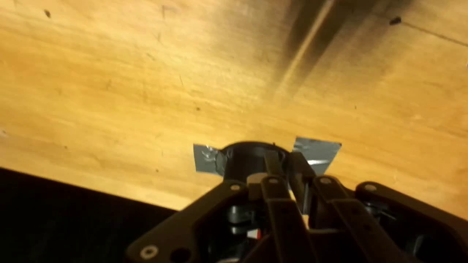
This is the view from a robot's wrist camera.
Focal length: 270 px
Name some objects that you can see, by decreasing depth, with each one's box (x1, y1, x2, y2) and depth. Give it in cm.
gray duct tape: [193, 137, 341, 176], 30.5 cm
black cylindrical holder: [220, 142, 289, 183], 30.5 cm

